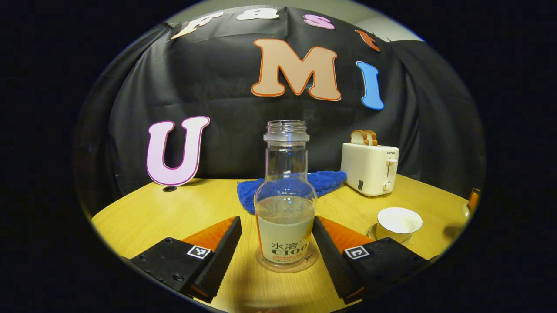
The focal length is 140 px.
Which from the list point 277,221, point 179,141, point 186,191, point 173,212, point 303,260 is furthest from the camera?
point 179,141

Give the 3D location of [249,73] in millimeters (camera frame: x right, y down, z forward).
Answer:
(-99, -350, 400)

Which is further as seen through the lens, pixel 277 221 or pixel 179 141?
pixel 179 141

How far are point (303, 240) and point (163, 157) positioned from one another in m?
0.534

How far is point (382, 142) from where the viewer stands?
1.697 ft

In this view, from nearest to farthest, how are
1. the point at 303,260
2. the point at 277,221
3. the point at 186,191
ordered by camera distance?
the point at 277,221, the point at 303,260, the point at 186,191

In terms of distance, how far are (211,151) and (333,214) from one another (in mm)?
452

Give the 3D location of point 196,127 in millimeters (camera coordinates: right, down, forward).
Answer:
(-293, -134, 426)

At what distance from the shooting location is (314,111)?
1.555ft

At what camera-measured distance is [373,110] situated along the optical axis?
1.612 feet

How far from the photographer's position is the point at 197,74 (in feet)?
1.215

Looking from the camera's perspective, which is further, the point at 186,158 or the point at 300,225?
the point at 186,158

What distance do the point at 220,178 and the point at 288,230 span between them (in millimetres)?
458

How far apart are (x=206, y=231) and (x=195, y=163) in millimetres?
381

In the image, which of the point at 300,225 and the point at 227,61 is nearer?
the point at 300,225

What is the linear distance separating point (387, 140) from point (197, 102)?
0.851 metres

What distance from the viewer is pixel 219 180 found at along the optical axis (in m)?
0.482

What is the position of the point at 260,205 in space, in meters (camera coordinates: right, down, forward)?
(-0.015, 0.043, 0.110)

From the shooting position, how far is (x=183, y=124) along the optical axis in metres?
0.419

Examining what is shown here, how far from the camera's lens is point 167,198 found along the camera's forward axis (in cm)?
28.8

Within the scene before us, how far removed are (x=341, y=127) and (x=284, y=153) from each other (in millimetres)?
487

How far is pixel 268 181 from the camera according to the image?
0.115 metres

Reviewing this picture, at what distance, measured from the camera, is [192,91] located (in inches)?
15.46
